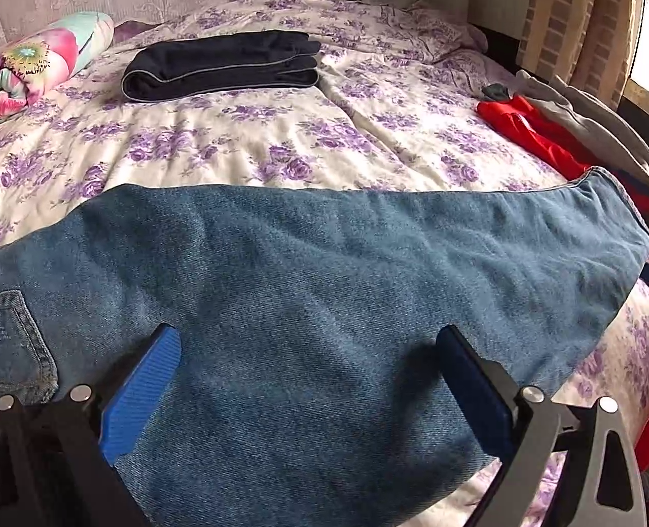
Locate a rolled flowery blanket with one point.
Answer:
(6, 78)

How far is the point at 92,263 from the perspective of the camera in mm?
110

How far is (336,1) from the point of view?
556mm

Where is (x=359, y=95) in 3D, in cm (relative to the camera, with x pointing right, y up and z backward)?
(4.7, 21.4, -35.5)

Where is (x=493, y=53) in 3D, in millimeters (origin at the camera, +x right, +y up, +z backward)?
(503, 592, -649)

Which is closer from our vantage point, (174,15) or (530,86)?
(530,86)

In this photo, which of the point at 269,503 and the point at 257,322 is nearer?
the point at 269,503

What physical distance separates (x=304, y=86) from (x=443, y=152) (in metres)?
0.201

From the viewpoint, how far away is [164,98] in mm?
297

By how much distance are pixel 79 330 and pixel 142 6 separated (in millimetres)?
840

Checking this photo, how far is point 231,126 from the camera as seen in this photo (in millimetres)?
251

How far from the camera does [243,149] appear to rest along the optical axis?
0.733ft

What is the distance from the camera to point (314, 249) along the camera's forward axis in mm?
127

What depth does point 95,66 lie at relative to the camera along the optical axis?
0.393m

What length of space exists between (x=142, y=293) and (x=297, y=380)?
2.72 inches

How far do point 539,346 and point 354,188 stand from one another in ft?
0.492

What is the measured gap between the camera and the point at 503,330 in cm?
12.5

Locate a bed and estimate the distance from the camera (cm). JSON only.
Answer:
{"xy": [259, 149], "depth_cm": 22.3}

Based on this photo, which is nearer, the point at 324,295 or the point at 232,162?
the point at 324,295
